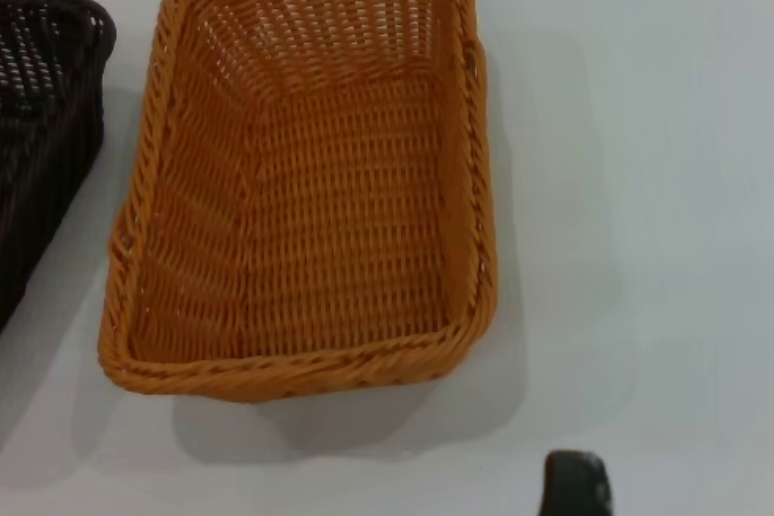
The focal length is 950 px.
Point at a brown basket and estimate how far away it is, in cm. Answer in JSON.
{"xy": [299, 170], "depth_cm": 57.7}
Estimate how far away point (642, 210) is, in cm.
54.4
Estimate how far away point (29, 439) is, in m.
0.517
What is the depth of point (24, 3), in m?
0.581
